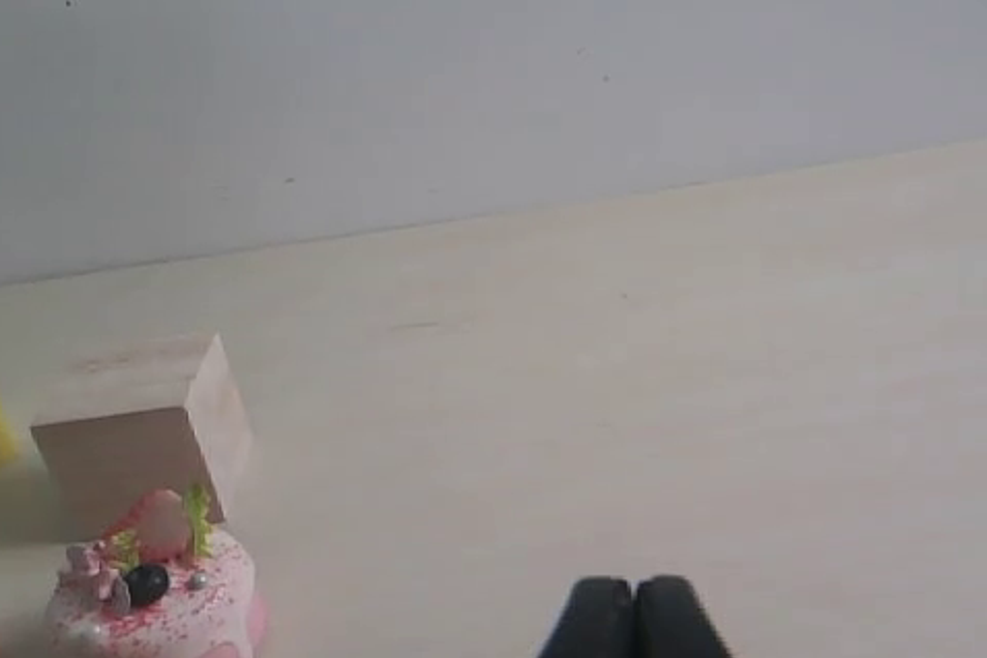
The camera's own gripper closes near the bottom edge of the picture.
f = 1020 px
[INFO] lateral correction for the toy cake: 0.15 m to the left
